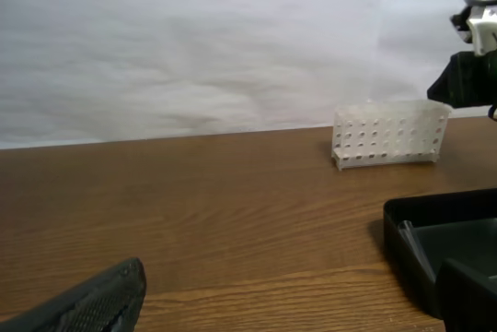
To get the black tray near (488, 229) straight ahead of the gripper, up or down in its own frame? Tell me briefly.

It's down in the gripper's frame.

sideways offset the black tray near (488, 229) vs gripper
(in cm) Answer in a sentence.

The off-center distance of the black tray near (488, 229) from the gripper centerline is 24.1 centimeters right.

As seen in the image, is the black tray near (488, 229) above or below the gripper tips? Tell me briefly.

In the image, the black tray near (488, 229) is above the gripper tips.

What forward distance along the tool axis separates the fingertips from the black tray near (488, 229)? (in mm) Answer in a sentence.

The approach-axis offset between the TCP and the black tray near (488, 229) is 230 millimeters.

